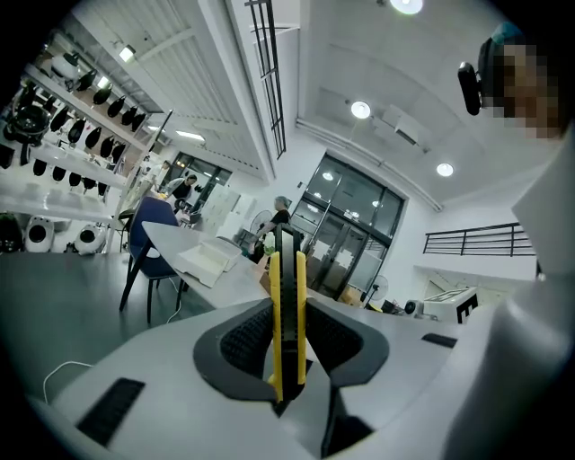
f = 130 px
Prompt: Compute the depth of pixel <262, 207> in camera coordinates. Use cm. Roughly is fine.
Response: 418 cm

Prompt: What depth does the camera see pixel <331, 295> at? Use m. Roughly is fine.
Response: 4.05 m

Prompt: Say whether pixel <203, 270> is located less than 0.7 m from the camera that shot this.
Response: yes

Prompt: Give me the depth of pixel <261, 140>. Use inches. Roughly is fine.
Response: 99 in

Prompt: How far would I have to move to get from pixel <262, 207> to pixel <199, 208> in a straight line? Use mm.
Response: 2494 mm

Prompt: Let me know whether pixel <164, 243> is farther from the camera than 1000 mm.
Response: no

